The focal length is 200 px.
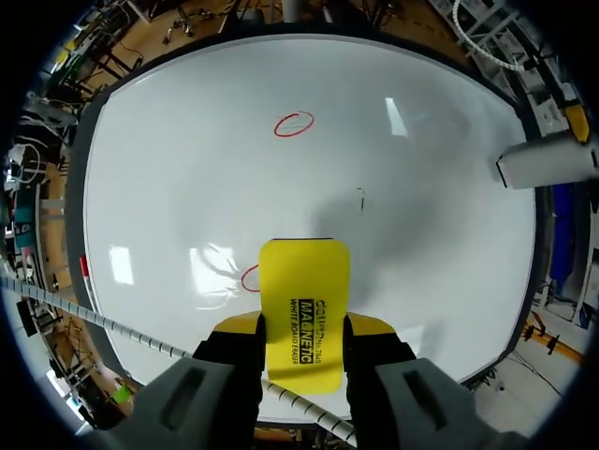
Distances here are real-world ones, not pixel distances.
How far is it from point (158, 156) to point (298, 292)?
0.226 m

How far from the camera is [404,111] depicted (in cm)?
17.7

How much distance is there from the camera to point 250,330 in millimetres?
83

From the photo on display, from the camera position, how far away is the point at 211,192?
183mm

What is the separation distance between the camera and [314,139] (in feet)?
0.591

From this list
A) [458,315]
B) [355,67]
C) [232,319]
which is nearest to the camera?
[232,319]

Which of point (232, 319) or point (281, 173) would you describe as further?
point (281, 173)

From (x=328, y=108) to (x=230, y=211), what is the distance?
147 mm

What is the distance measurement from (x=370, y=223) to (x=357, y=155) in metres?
0.069

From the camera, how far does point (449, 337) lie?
19.9 cm

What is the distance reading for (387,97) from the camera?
0.578 ft

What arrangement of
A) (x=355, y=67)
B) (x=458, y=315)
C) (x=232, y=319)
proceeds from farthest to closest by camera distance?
(x=458, y=315)
(x=355, y=67)
(x=232, y=319)

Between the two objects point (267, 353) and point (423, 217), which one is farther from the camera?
point (423, 217)

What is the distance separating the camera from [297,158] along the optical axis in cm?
18.1

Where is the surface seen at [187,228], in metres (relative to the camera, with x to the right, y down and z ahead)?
(-0.125, -0.001, 0.185)

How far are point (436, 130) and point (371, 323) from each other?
0.754ft

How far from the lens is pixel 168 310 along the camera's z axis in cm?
19.1

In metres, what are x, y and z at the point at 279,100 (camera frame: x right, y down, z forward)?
(-0.027, -0.136, 0.177)

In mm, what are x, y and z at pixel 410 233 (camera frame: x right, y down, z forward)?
(112, 5, 187)

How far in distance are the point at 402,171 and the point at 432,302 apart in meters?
0.161

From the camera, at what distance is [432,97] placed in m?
0.175

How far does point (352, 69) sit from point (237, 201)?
20.4cm

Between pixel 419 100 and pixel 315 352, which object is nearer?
pixel 315 352
